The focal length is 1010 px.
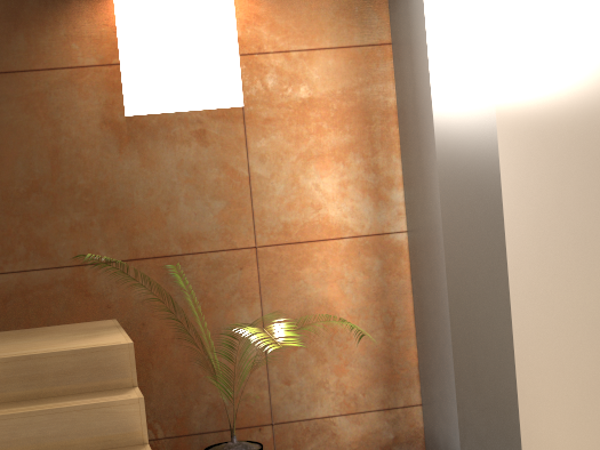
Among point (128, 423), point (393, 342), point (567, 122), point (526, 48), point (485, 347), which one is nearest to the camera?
point (567, 122)

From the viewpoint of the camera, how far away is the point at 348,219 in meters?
5.28

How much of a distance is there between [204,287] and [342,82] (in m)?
1.26

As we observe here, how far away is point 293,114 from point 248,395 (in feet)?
4.76

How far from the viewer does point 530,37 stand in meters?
3.45

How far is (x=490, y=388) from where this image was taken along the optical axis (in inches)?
170

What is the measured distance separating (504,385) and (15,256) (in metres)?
2.37

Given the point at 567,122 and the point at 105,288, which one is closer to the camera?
the point at 567,122

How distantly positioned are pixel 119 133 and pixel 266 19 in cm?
94

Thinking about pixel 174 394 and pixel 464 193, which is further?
pixel 174 394

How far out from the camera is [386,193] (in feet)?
17.5

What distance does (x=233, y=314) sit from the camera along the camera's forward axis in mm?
5133

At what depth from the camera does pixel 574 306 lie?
3323mm

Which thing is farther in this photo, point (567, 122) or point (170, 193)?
point (170, 193)

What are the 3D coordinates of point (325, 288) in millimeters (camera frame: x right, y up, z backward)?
(127, -328, -5254)

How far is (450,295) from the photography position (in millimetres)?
4524

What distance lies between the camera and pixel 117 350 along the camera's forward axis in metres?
4.00

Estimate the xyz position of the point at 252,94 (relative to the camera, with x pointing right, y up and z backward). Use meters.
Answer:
(-0.25, 0.66, -5.16)

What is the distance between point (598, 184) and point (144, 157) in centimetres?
253

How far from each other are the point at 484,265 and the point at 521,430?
775 mm

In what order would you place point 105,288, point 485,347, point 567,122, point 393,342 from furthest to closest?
point 393,342
point 105,288
point 485,347
point 567,122

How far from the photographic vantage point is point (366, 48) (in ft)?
17.4

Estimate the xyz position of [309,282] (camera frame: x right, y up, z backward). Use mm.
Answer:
(45, -297, -5229)
